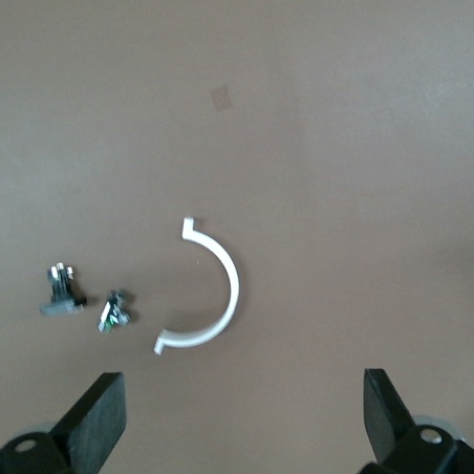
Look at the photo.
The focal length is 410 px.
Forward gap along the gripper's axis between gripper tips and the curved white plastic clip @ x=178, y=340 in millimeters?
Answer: 393 millimeters
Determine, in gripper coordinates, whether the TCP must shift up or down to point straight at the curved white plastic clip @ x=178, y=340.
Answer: down
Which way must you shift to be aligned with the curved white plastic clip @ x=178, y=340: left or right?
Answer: left
